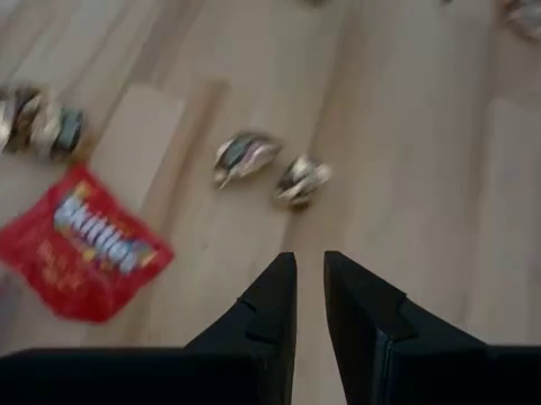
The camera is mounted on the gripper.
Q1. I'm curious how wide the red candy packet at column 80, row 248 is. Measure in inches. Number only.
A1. 3.2

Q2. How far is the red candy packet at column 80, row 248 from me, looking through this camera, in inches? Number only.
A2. 8.2

